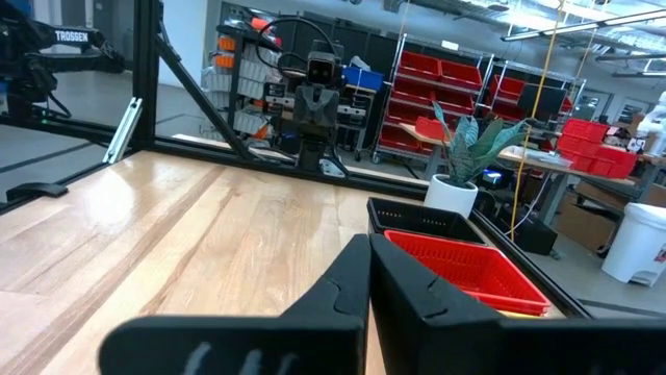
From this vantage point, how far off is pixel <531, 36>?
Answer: 427.9 centimeters
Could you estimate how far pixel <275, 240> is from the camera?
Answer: 47.4 centimeters
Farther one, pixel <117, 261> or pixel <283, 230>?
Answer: Pixel <283, 230>
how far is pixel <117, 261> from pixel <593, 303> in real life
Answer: 278.4 centimeters
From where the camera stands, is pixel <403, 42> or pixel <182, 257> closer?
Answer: Pixel <182, 257>
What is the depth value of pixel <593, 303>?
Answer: 221.6 centimeters
